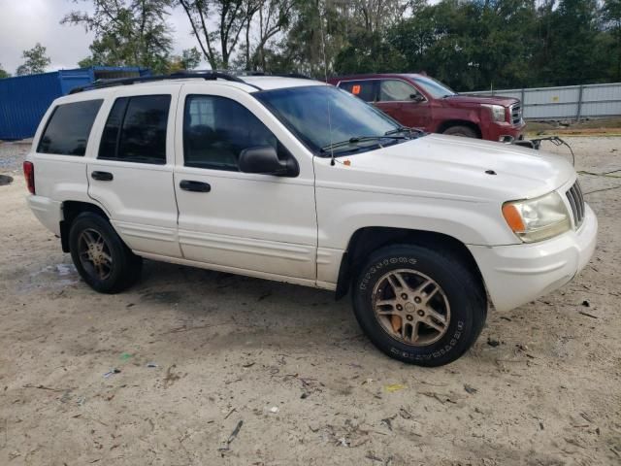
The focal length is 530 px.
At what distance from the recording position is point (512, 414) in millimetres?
2844

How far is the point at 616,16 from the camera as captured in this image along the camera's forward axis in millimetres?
31359

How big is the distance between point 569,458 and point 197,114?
127 inches

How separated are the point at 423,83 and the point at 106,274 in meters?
7.61

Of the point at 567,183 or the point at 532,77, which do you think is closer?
the point at 567,183

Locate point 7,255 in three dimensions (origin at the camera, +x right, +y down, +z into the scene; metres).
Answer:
(-3.66, 0.27, 6.39)

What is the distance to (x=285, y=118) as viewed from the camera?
3666mm

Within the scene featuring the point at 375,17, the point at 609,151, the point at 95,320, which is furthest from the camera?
the point at 375,17

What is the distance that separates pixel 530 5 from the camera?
34281 millimetres

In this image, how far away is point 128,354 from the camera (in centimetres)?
376

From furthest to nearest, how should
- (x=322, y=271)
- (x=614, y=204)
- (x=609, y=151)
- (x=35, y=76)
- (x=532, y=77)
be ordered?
(x=532, y=77)
(x=35, y=76)
(x=609, y=151)
(x=614, y=204)
(x=322, y=271)

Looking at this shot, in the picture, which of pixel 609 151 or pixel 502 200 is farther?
pixel 609 151

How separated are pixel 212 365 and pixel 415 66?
31567mm

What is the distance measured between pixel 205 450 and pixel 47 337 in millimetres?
2097

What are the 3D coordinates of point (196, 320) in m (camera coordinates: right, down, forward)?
(-0.91, 0.70, 4.25)

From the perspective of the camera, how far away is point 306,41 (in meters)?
32.3

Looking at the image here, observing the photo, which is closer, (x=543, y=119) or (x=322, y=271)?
(x=322, y=271)

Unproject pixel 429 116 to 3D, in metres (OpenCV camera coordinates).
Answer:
(2.24, -2.18, 9.98)

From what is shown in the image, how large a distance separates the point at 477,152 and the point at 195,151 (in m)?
2.04

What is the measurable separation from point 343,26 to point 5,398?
3420cm

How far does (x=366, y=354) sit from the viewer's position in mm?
3535

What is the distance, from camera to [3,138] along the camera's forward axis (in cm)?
2325

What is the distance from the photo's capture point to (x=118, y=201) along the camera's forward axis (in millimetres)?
4461
